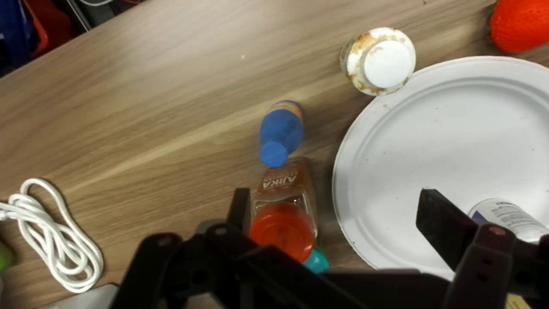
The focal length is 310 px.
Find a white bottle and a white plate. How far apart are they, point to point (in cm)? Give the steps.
White bottle: pixel (378, 54), depth: about 17.7 cm
White plate: pixel (450, 136), depth: about 27.8 cm
Offset across the image: about 10.5 cm
Depth offset = 27.8 - 17.7 = 10.1 cm
Straight-line distance = sqrt(offset across the image^2 + depth offset^2) = sqrt(10.5^2 + 10.1^2) = 14.6 cm
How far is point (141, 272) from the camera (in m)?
0.09
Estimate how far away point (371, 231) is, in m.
0.31
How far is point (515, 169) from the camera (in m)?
0.28
